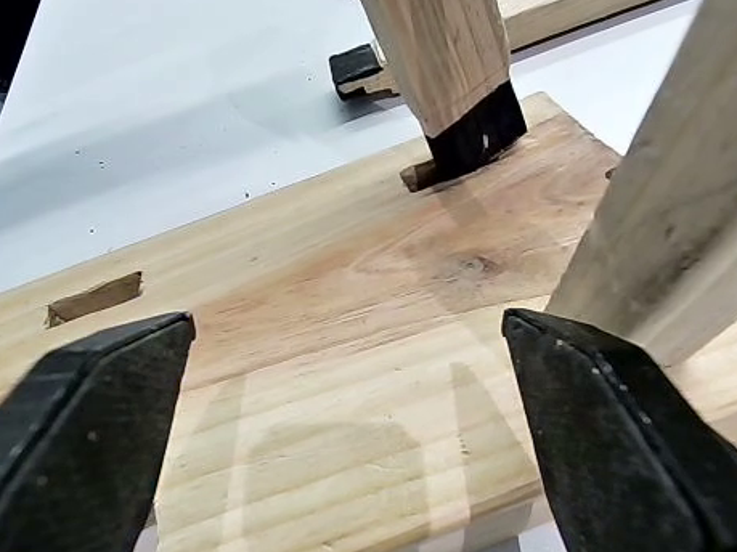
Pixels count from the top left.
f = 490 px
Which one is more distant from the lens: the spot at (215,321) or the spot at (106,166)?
spot at (106,166)
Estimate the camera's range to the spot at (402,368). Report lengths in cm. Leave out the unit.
13.4
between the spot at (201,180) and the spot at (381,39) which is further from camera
spot at (201,180)
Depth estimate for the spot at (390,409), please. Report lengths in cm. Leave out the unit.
12.6
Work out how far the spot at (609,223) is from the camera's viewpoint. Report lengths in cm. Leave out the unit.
9.3
